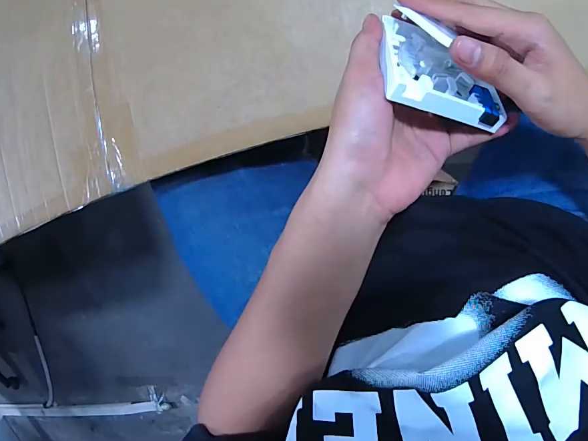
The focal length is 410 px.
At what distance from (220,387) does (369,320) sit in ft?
0.460

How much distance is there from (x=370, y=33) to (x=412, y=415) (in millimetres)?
267

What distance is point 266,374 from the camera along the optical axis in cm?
29.5

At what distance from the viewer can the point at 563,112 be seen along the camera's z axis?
212mm

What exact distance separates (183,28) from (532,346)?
402 millimetres

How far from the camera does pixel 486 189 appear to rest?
1.307 ft

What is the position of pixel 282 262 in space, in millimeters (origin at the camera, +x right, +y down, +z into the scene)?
(-8, 29, 280)

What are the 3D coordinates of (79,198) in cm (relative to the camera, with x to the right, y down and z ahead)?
(-24.5, -2.7, 41.7)

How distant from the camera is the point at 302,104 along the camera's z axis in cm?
35.3

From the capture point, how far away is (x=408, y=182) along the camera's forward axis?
0.261 meters

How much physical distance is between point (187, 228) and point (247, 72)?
18.5 centimetres

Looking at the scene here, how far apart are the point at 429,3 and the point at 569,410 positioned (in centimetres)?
28.2

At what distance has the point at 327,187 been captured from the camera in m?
0.252

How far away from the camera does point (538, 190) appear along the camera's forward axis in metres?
0.350

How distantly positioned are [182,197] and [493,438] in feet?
1.260

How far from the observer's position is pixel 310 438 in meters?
0.257

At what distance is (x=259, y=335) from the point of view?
0.959 feet

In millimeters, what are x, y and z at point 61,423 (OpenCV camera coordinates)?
(-1157, 882, 1539)
